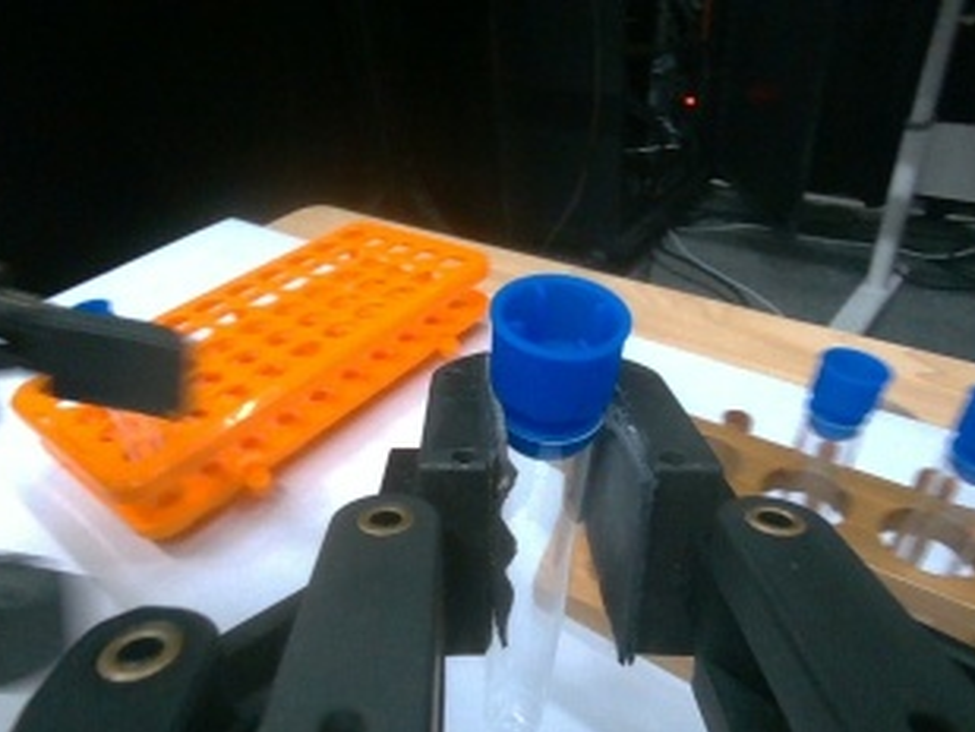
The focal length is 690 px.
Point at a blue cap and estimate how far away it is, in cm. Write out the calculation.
Location: (560, 317)
Endpoints: (554, 457), (563, 277)
Size in the image = sqrt((563 - 554)^2 + (457 - 277)^2) = 180 px
Real size: about 2.2 cm
Distance from the camera = focal length * real size / size in the image = 690 * 2.2 / 180 = 8.4 cm
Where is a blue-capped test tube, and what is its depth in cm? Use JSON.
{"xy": [963, 490], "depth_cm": 15.7}
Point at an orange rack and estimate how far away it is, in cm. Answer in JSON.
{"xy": [313, 329], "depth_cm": 36.1}
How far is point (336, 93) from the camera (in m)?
1.59
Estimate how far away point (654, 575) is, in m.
0.08
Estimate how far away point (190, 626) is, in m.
0.06
